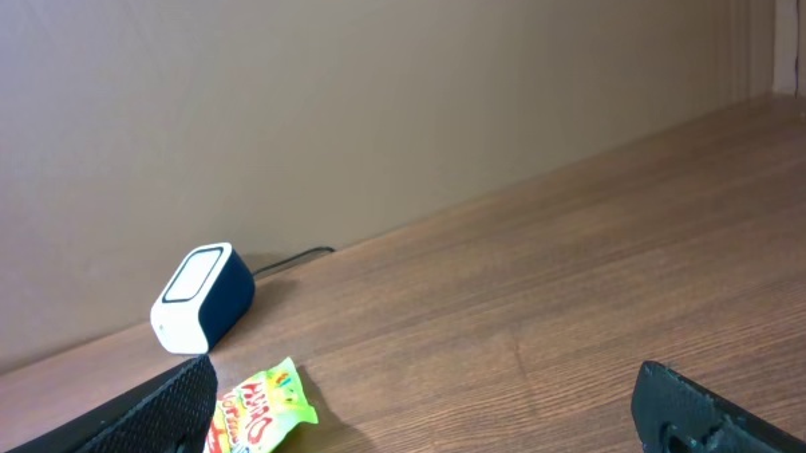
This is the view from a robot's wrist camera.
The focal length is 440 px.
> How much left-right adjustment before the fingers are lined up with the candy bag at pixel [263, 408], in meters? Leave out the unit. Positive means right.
-0.129
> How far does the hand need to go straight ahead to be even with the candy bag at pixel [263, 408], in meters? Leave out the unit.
0.177
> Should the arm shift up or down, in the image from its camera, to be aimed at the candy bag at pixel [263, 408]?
down
